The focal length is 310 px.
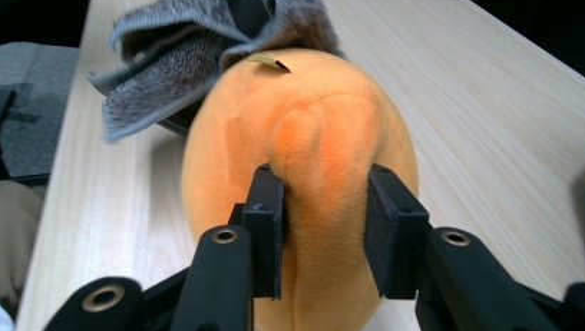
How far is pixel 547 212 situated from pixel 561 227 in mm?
13

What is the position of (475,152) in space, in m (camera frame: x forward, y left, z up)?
(0.285, -0.167, 0.012)

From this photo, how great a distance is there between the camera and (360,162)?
0.089 meters

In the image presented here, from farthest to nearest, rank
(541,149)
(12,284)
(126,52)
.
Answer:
(541,149) → (12,284) → (126,52)

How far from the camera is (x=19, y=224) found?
262mm

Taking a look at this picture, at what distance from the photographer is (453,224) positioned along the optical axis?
0.752 feet

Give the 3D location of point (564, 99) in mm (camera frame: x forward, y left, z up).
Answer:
(369, -322, 78)

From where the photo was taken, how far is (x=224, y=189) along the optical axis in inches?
4.34

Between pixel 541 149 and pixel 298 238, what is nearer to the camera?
pixel 298 238

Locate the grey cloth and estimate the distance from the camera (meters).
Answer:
(195,40), 0.173 meters

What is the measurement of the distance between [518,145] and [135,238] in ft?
1.115

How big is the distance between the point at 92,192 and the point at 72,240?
0.115 ft

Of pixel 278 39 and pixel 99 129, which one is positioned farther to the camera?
pixel 99 129

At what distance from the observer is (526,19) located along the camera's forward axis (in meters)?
1.272

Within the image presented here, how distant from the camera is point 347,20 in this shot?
17.14 inches

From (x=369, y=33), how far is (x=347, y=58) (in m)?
0.081

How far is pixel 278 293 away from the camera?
3.07 inches

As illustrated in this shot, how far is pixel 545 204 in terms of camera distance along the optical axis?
0.255 m
